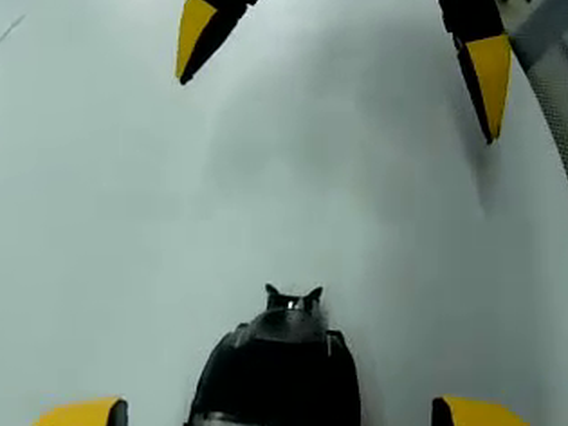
**what depth is point (549, 168) at
Give it in centimetres. Format: JSON**
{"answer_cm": 21.9}

**distance from camera to point (444, 251)? Give it in centimetres. Format: JSON**
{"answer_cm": 19.2}

**How far away does point (204, 18) sit from the point where this was shot? Give it in centimetres. Format: JSON**
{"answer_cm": 17.3}

**Could you estimate how far point (238, 194) is from the camera? Give it in centimetres. Format: JSON**
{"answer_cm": 21.3}

**Please report the distance between the lens and point (161, 336). Give it in centimetres. Format: JSON**
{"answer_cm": 17.3}

